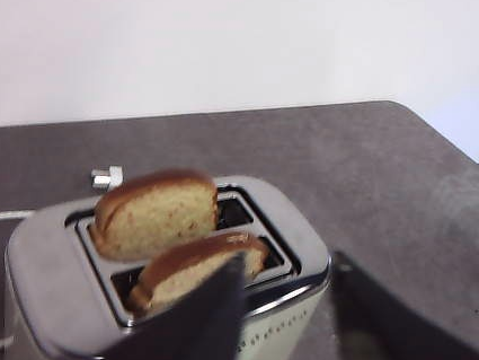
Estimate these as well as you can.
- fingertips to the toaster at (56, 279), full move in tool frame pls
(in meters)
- left 0.164 m, then down 0.130 m, then forward 0.196 m
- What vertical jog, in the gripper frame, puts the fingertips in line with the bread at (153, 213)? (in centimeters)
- down 10.7 cm
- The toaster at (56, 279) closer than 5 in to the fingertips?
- nope
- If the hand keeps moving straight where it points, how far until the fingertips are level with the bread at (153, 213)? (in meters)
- ~0.254 m
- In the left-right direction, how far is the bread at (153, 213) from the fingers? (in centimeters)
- left 10.8 cm
